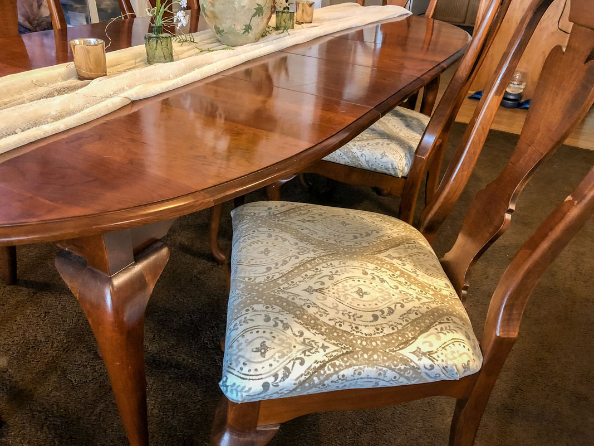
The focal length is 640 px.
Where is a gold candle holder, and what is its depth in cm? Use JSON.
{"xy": [89, 58], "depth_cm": 120.0}
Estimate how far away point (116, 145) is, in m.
1.002
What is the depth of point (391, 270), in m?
1.133
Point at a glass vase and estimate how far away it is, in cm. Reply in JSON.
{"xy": [158, 45], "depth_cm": 131.7}
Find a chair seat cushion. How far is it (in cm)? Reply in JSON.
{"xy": [337, 305], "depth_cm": 105.7}
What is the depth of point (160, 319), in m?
1.623
